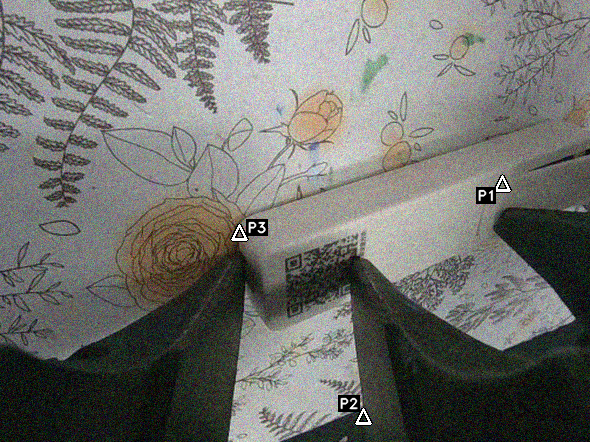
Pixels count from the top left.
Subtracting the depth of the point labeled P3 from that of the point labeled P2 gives 105 millimetres.
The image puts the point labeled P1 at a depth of 164 millimetres.
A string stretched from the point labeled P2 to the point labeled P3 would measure 155 millimetres.
